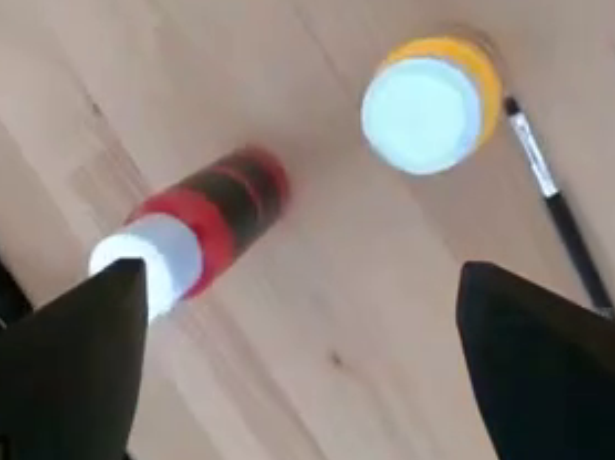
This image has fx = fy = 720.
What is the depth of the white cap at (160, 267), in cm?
20.2
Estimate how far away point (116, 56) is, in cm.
29.9
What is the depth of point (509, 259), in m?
0.262
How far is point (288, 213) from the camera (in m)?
0.288
